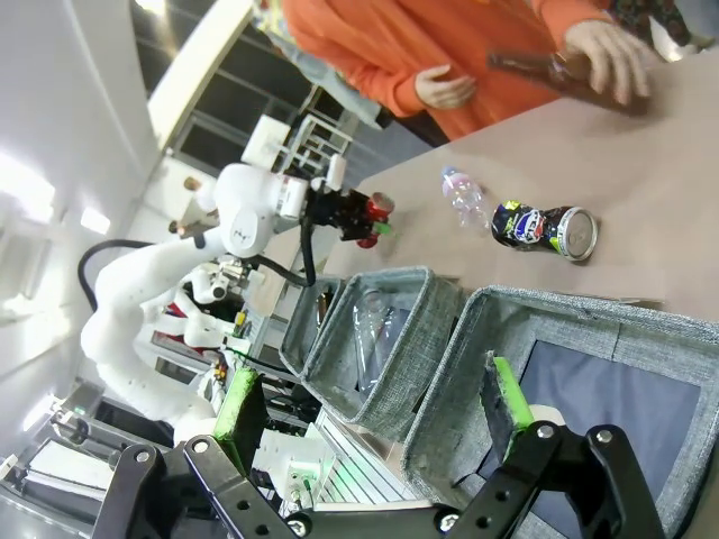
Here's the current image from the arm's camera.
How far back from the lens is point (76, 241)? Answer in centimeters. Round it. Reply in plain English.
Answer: That's 332 centimetres.
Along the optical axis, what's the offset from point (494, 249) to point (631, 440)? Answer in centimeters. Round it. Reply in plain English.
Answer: -29 centimetres, approximately.
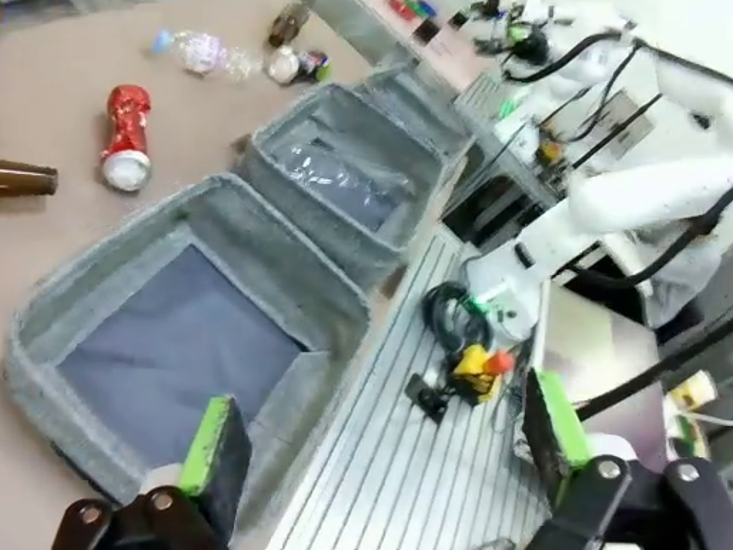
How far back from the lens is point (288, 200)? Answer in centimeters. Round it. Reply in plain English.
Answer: That's 55 centimetres.
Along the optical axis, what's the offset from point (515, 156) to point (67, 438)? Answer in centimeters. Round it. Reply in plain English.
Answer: -179 centimetres, approximately.
